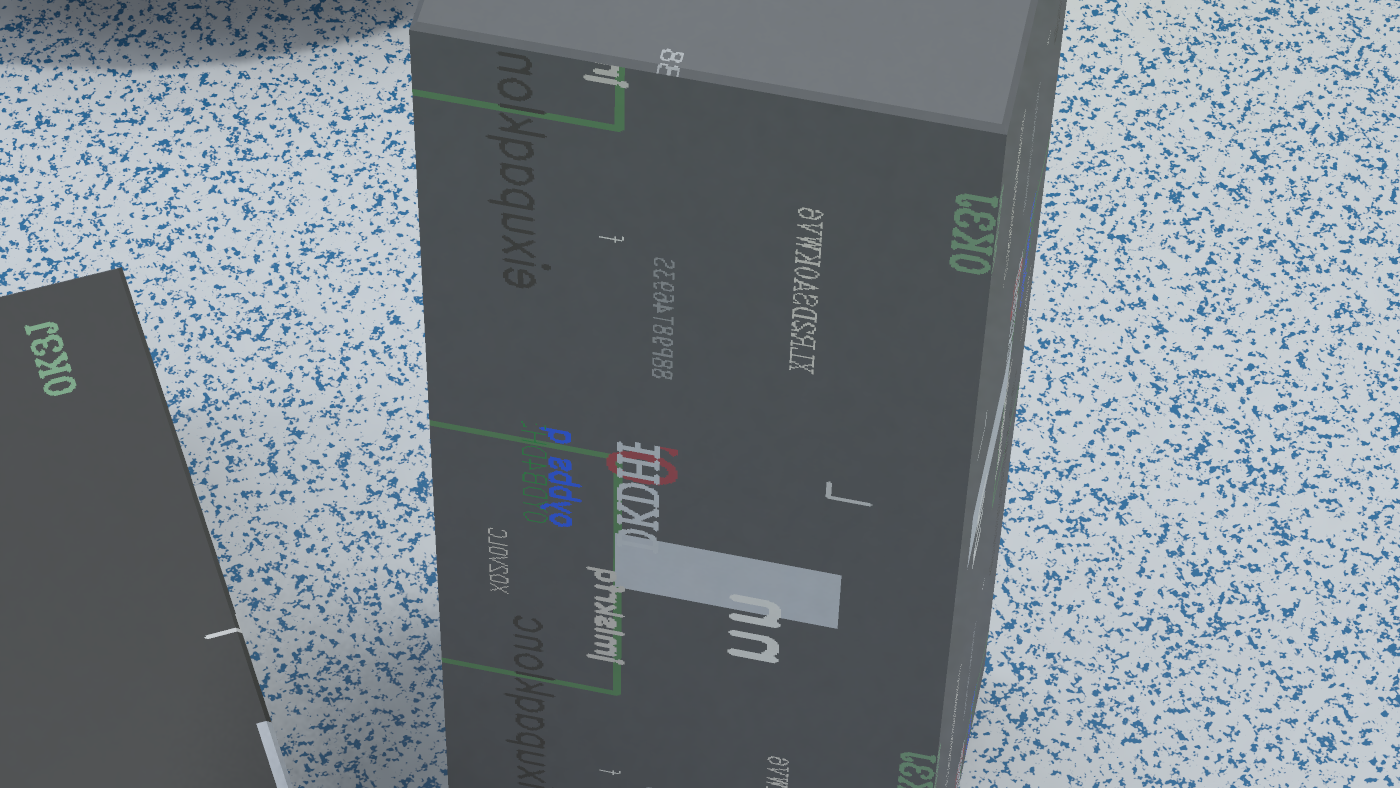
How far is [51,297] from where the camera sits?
0.71m

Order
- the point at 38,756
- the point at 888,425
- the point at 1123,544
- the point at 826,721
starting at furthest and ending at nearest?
the point at 1123,544 > the point at 38,756 > the point at 826,721 > the point at 888,425

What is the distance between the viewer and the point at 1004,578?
2.398 feet

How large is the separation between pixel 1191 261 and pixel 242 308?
16.6cm

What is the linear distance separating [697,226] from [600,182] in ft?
0.04

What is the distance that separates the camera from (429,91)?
1.733 feet

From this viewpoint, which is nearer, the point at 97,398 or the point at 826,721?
the point at 826,721

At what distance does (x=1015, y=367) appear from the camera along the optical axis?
2.088 feet

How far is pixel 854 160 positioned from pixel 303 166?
0.905 ft

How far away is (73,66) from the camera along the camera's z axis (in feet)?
2.61

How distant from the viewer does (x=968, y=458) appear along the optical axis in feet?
1.84

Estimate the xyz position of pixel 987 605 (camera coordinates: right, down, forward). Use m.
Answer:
(0.045, 0.033, 0.688)

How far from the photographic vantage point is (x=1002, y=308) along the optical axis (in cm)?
57.2

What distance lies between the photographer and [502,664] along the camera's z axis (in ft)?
2.05

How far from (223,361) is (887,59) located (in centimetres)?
26.2

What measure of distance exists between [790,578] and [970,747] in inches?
5.01

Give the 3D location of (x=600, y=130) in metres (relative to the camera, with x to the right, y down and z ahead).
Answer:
(-0.012, -0.031, 0.527)

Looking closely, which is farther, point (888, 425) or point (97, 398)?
point (97, 398)

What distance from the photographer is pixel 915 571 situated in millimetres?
584

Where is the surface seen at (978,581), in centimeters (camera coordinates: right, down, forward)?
(4.1, 2.7, 64.4)

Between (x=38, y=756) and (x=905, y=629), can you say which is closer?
(x=905, y=629)

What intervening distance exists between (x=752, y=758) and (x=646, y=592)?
1.56 inches

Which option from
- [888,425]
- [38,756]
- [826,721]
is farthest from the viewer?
[38,756]
